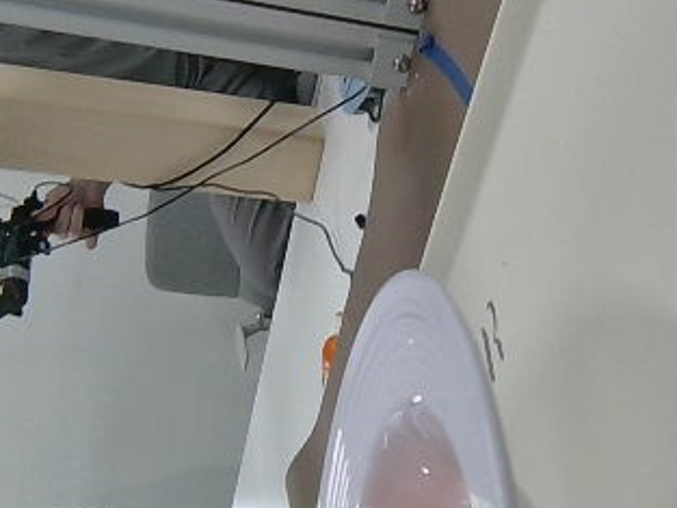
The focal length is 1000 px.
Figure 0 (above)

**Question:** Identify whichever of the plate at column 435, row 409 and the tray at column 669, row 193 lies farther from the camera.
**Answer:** The tray is further.

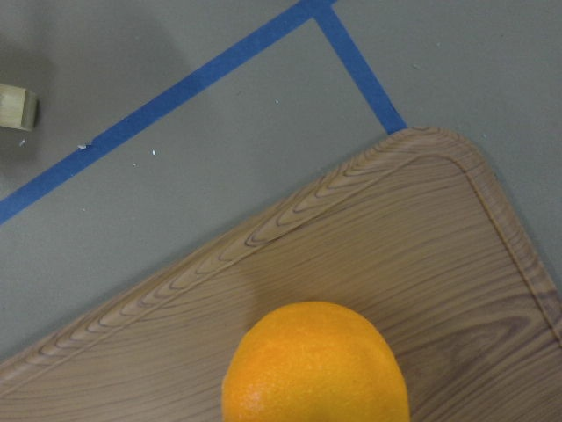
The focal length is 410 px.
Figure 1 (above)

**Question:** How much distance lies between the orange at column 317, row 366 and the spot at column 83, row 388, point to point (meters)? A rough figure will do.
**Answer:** Just about 0.12 meters.

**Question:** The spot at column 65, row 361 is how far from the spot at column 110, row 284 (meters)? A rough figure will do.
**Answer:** 0.04 meters

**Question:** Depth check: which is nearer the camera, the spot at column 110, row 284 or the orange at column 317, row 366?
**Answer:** It looks like the orange at column 317, row 366 is nearer.

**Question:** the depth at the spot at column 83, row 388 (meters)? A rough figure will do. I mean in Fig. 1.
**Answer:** About 0.20 meters from the camera.

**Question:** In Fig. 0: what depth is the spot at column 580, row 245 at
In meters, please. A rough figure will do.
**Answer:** 0.34 meters, roughly.

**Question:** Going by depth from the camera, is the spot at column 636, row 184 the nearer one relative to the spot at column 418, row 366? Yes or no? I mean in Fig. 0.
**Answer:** No.

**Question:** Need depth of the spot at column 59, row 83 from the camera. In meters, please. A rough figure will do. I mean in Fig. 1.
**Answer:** Roughly 0.20 meters from the viewpoint.

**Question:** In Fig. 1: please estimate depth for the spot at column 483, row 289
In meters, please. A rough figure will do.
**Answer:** 0.19 meters or so.

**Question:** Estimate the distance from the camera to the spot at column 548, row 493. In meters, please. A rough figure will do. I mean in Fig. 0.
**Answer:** Maybe 0.34 meters.

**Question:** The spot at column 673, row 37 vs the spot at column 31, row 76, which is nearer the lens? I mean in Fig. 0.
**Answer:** Pretty sure it's the spot at column 673, row 37.

